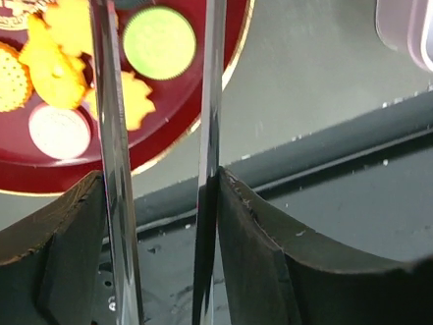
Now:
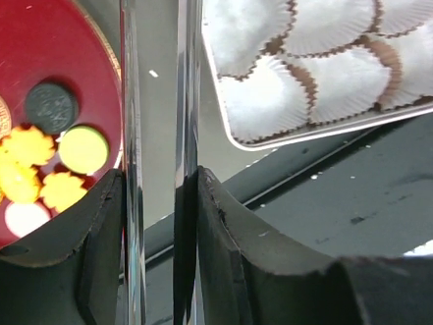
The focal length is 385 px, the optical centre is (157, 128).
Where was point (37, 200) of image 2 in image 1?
[78, 108]
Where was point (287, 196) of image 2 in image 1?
[425, 155]
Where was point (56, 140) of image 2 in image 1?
[123, 22]
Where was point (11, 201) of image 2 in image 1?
[42, 103]
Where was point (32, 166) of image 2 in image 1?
[81, 55]
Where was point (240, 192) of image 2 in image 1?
[354, 140]
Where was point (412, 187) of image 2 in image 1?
out of view
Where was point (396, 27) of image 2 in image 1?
out of view
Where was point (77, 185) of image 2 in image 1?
[142, 93]
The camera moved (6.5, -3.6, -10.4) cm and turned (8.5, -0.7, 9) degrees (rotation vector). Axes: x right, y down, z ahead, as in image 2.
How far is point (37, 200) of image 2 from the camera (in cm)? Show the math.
In image 1: (78, 108)
Lens distortion: small
With the camera's turn undone = (78, 108) rotated by (-8.5, 0.7, -9) degrees = (85, 177)
Disparity in x = 85 − 37 = 48 px
Pixels from centre = 85 − 157 = -72 px
Depth = (focal length × move right − pixels from centre × move ahead) / disparity = (385 × 6.5 − (-72) × (-10.4)) / 48 = (2502.5 − 748.8) / 48 = 1753.7 / 48 = 36.5 cm
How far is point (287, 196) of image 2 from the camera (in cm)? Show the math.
In image 1: (425, 155)
Lens distortion: small
With the camera's turn undone = (425, 155) rotated by (-8.5, 0.7, -9) degrees = (441, 170)
Disparity in x = 441 − 287 = 154 px
Pixels from centre = 441 − 157 = 284 px
Depth = (focal length × move right − pixels from centre × move ahead) / disparity = (385 × 6.5 − 284 × (-10.4)) / 154 = (2502.5 − (-2953.6)) / 154 = 5456.1 / 154 = 35.4 cm
